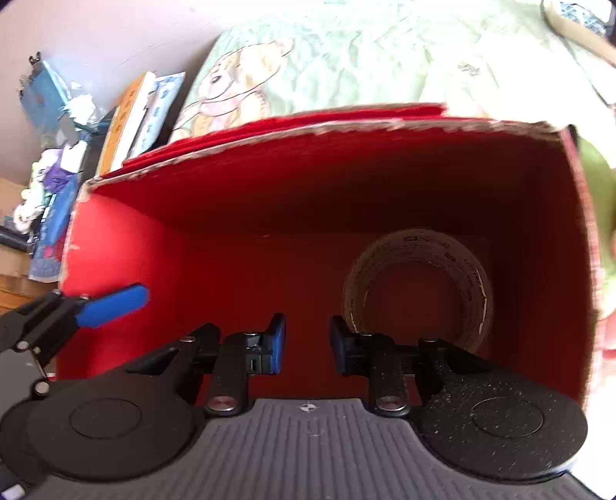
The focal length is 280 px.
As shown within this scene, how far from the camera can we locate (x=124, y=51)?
32.3cm

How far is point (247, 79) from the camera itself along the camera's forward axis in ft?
1.045

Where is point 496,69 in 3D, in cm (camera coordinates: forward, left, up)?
(21.0, -19.3, 19.6)

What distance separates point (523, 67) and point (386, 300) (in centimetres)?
29.7

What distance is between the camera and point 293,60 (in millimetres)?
302

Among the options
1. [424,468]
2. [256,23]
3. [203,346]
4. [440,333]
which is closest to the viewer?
[424,468]

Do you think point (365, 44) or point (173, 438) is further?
point (365, 44)

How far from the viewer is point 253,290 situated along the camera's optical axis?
209mm

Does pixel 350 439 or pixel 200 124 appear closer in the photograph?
pixel 350 439

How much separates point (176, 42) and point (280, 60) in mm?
215

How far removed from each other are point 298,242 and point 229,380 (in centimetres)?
14.4

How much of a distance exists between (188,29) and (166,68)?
0.282 ft

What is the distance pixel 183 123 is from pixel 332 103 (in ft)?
0.673

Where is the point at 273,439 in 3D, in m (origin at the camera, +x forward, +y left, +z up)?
(0.049, 0.007, -0.035)

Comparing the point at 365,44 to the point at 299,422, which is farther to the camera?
the point at 365,44

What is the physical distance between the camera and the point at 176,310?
22.8 cm

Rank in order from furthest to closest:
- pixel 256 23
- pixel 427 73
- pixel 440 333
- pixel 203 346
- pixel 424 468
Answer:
1. pixel 256 23
2. pixel 427 73
3. pixel 440 333
4. pixel 203 346
5. pixel 424 468

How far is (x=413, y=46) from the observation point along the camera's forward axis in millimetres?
251

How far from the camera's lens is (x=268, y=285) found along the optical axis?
8.13 inches

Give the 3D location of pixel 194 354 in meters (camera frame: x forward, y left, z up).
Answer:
(0.080, 0.035, -0.029)

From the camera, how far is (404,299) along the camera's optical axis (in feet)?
0.535

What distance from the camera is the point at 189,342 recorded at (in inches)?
3.36

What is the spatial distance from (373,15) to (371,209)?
13.39 inches
